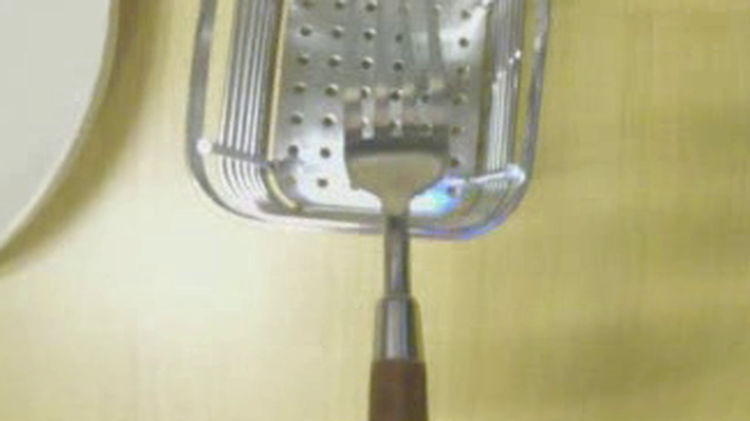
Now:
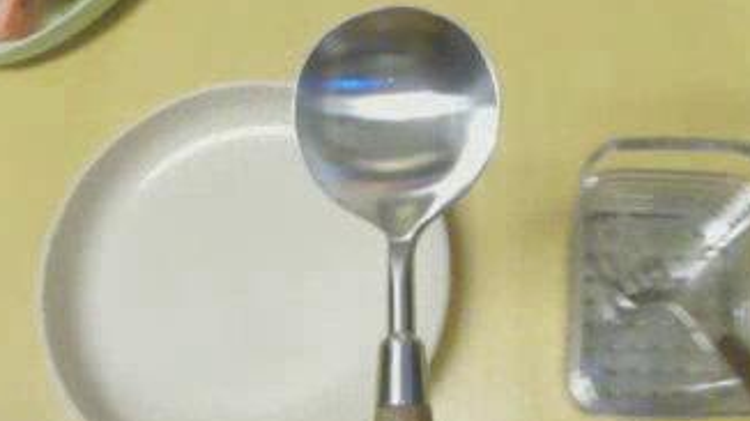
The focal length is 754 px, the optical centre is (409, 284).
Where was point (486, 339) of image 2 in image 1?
[173, 128]
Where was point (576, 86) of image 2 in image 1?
out of view
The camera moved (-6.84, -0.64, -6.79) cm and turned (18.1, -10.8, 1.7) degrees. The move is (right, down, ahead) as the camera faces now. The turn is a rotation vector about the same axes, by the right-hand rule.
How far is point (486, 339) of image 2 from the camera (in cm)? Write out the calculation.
Same point in image 1: (173, 128)
Lens distortion: too large to triangulate
Depth ≈ 33.7 cm
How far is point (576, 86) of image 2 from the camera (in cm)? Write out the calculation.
Same point in image 1: out of view, so can't triangulate
Depth ≈ 36.2 cm
